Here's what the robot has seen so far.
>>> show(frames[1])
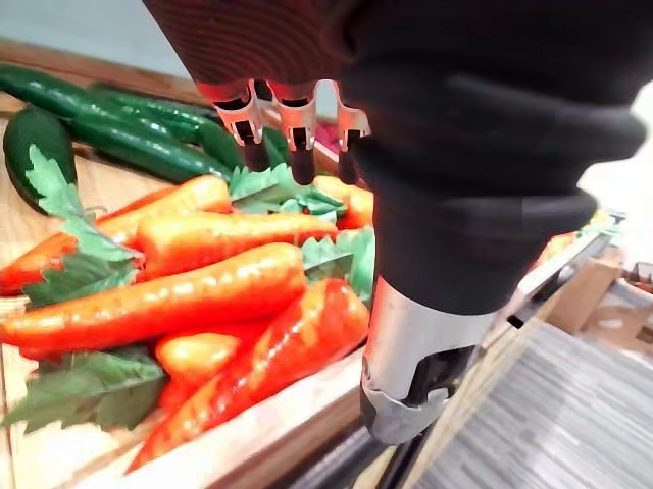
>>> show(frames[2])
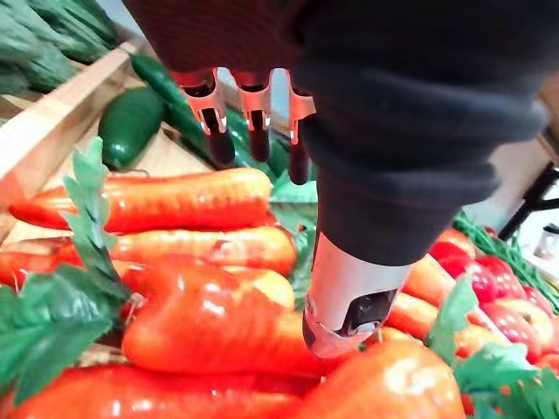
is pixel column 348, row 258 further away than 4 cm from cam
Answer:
yes
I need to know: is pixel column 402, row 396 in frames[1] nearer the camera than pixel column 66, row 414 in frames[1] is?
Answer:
yes
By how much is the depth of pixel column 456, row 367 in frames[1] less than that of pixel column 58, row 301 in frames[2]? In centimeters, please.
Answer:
2.3 cm
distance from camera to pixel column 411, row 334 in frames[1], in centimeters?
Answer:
approximately 6.5 cm
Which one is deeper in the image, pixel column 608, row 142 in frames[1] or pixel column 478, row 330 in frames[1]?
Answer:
pixel column 478, row 330 in frames[1]
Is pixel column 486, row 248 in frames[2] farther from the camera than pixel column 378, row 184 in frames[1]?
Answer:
yes
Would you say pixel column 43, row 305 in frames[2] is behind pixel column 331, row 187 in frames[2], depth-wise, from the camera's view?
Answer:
yes
